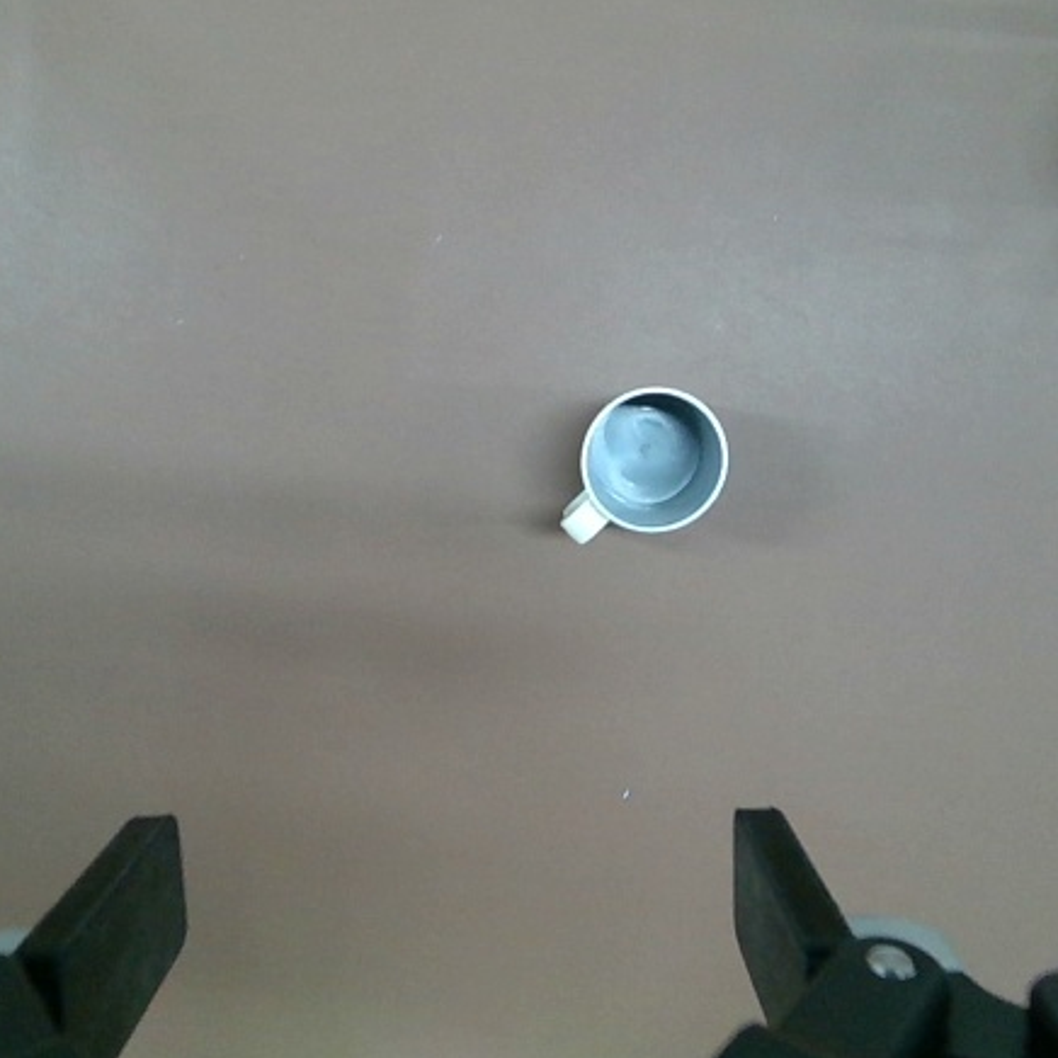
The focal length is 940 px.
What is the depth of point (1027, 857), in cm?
63.2
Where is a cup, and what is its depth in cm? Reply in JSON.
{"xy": [653, 450], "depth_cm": 61.9}
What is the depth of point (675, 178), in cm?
60.7
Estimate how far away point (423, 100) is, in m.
0.61
